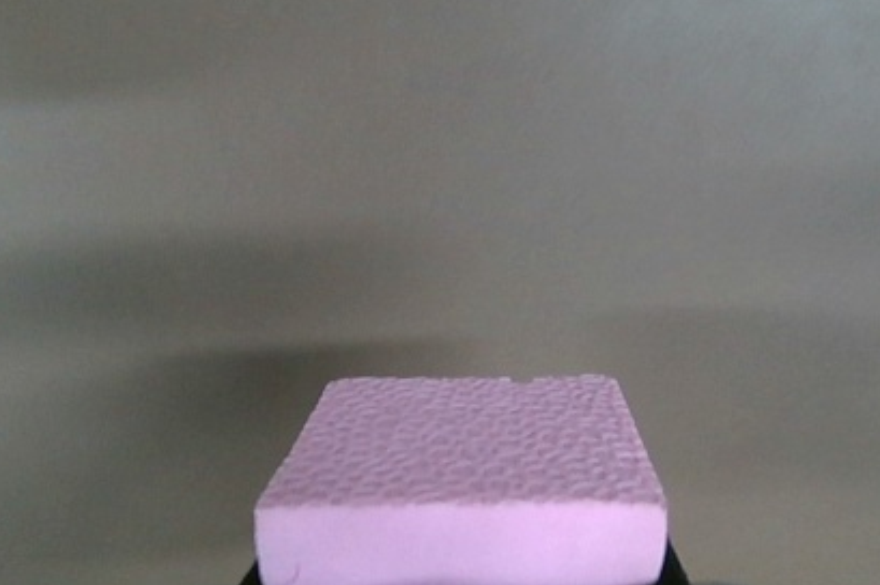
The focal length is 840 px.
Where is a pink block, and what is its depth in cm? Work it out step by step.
Position in the image: (465, 532)
Edges: (259, 559), (661, 559)
Size in pixels = 661 − 259 = 402 px
Real size ≈ 5.7 cm
Distance from the camera = focal length × real size / size in pixels = 840 × 5.7 / 402 = 11.9 cm
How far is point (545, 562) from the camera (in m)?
0.12
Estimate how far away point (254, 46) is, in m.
0.29
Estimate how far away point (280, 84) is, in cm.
29.7
